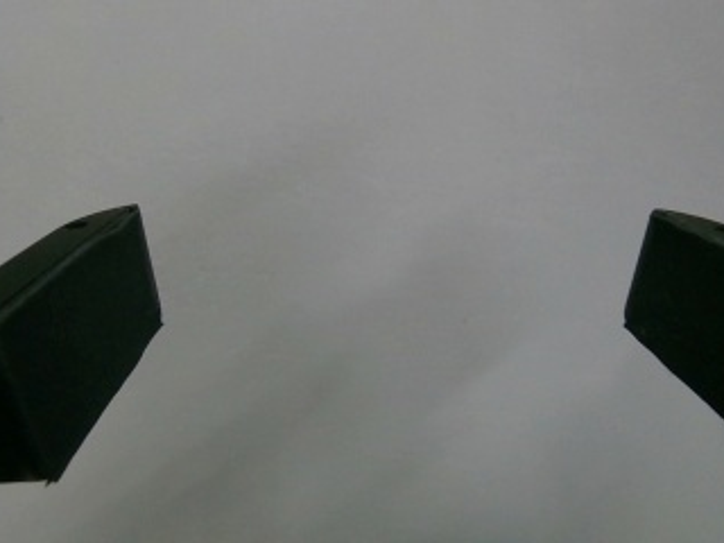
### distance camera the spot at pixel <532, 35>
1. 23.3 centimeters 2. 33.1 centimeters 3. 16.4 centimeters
1.

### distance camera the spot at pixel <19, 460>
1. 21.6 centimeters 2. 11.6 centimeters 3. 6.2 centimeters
3.

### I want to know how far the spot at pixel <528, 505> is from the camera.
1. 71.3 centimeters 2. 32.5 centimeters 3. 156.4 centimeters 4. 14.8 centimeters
4.

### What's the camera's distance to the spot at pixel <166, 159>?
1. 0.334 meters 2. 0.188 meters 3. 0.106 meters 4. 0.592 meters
2.

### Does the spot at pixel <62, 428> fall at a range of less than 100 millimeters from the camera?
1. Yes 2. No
1.

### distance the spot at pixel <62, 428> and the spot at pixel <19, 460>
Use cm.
0.6 centimeters

